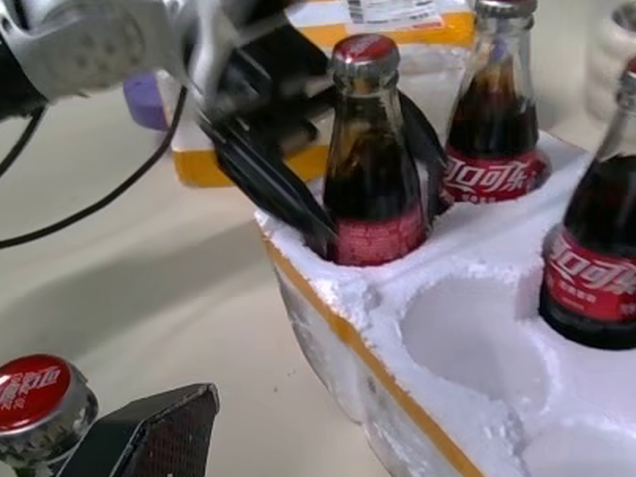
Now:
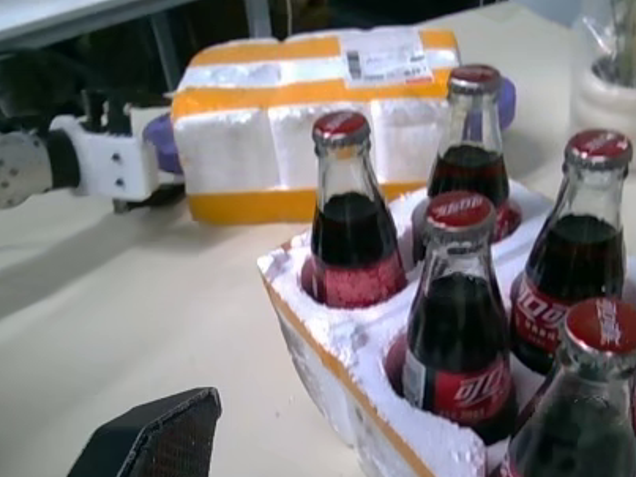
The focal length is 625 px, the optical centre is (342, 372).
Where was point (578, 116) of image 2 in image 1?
[595, 69]
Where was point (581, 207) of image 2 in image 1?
[633, 146]
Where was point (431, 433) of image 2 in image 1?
[458, 405]
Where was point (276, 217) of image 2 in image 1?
hidden
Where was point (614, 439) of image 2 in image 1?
out of view
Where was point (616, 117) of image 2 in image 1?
out of view
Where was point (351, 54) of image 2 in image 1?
out of view
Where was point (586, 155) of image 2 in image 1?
out of view
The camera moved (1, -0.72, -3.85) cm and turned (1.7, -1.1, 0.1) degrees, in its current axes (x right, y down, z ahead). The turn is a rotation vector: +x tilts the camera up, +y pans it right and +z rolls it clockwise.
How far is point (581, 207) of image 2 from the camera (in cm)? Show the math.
Same point in image 1: (633, 146)
Lens distortion: small
Corrected for the turn = (633, 146) rotated by (-1.7, 1.1, -0.1) degrees = (644, 164)
Disparity in x = 644 - 581 = 63 px
Pixels from centre = 644 - 342 = 302 px
Depth = (focal length * move right - pixels from centre * move ahead) / disparity = (625 * 1 - 302 * (-3.85)) / 63 = (625 - (-1162.7)) / 63 = 1787.7 / 63 = 28.4 cm
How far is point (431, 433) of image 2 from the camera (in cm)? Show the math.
Same point in image 1: (458, 405)
Lens distortion: small
Corrected for the turn = (458, 405) rotated by (-1.7, 1.1, -0.1) degrees = (471, 424)
Disparity in x = 471 - 431 = 40 px
Pixels from centre = 471 - 342 = 129 px
Depth = (focal length * move right - pixels from centre * move ahead) / disparity = (625 * 1 - 129 * (-3.85)) / 40 = (625 - (-496.65)) / 40 = 1121.65 / 40 = 28.0 cm
